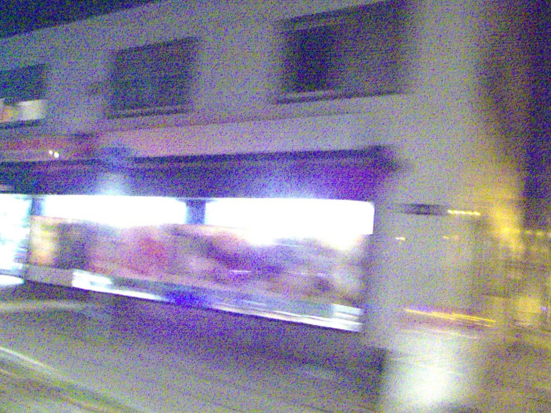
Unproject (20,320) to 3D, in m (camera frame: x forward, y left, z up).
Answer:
(8.71, 4.41, -1.90)

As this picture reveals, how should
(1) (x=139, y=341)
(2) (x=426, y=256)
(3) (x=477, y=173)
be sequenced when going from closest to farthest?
(1) (x=139, y=341)
(2) (x=426, y=256)
(3) (x=477, y=173)

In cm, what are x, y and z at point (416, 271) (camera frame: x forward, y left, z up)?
(909, -244, -109)

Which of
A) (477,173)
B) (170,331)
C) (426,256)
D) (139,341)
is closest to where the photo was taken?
(139,341)

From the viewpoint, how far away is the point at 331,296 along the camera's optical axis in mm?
9302

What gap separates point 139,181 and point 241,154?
2957 mm

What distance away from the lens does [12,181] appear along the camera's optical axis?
553 inches

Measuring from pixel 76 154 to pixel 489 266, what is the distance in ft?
33.3

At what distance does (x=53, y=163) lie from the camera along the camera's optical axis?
45.8ft

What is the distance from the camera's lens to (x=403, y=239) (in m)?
9.28

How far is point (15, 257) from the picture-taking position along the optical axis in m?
16.1

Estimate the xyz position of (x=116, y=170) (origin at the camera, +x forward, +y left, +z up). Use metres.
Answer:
(8.02, 2.45, 0.53)

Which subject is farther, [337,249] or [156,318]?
[156,318]

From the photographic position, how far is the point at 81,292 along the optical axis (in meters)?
12.3

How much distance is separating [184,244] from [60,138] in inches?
176

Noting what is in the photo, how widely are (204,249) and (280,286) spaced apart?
1912mm

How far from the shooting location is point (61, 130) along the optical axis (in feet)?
46.1

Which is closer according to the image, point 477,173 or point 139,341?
point 139,341

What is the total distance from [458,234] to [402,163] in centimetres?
149

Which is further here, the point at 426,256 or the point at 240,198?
the point at 240,198

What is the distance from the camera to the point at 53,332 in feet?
26.5

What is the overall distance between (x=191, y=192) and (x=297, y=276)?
119 inches

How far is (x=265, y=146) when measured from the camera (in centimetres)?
989
